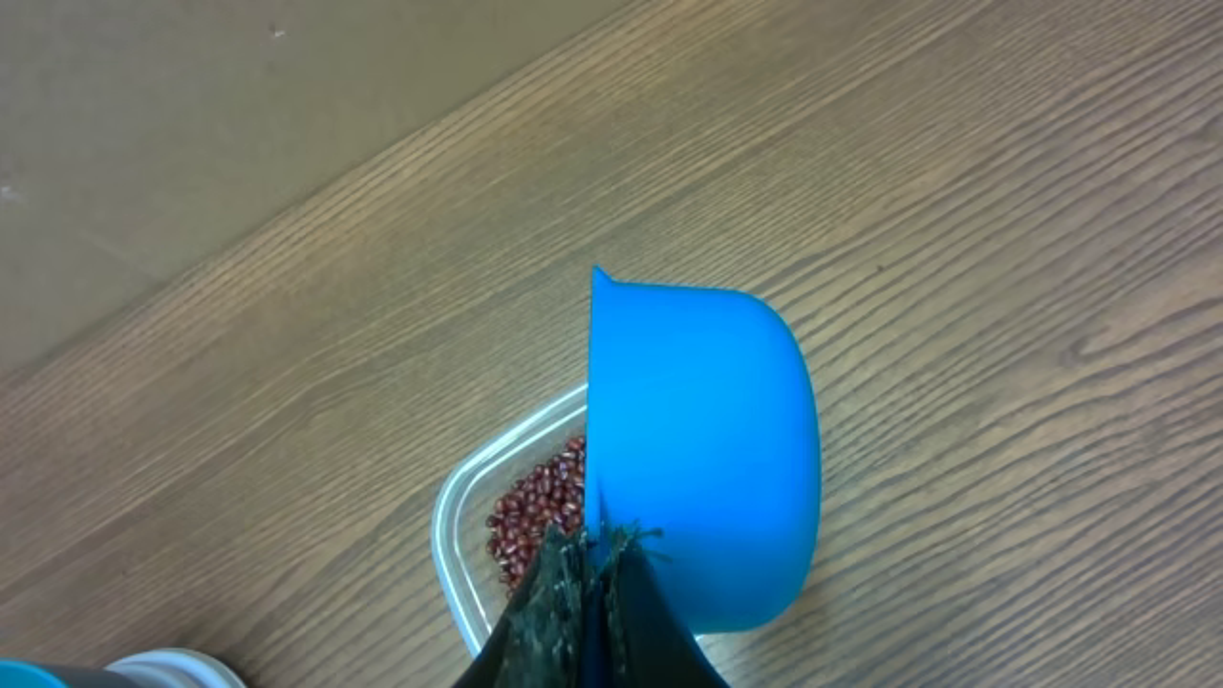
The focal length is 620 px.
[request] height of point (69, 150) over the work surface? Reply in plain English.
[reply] Its height is 11.4 cm.
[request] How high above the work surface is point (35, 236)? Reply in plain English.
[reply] Its height is 8.0 cm.
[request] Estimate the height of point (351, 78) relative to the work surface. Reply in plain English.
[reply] It's 6.1 cm up.
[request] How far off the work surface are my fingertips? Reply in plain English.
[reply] The tips are 24.4 cm up.
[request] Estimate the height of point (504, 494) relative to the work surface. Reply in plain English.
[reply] It's 4.0 cm up.
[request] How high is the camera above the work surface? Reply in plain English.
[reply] It's 34.3 cm up.
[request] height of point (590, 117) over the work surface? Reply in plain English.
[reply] Its height is 0.0 cm.
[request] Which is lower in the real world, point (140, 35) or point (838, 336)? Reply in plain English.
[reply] Point (838, 336) is lower.
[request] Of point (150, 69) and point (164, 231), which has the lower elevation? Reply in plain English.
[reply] It's point (164, 231).
